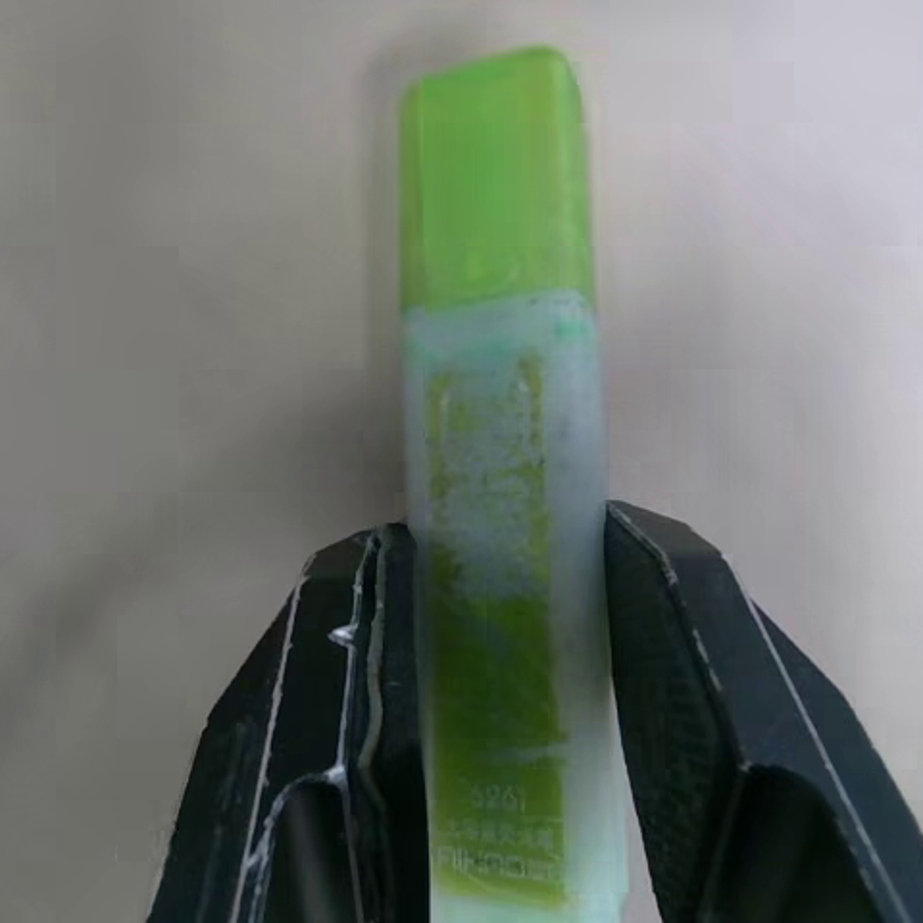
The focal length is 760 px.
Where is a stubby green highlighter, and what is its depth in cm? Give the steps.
Pixel: (497, 462)
Endpoints: (408, 494), (606, 483)
Apparent size = sqrt((606 - 408)**2 + (494 - 483)**2) = 198 px
Real size ~ 2.4 cm
Depth = focal length * real size / apparent size = 760 * 2.4 / 198 = 9.2 cm
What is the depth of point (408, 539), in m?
0.09
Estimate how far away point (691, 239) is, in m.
0.11
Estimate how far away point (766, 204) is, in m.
0.10
